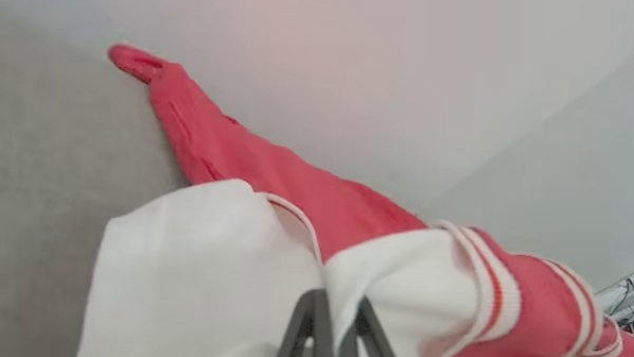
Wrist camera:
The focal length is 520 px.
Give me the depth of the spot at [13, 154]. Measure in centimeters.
around 23 centimeters
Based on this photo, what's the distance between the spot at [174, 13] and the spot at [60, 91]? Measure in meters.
around 0.15 meters
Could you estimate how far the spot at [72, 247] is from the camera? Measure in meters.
around 0.22 meters
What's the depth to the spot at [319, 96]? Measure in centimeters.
around 50 centimeters
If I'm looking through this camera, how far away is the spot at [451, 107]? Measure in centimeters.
around 55 centimeters
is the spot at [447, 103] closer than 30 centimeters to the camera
no
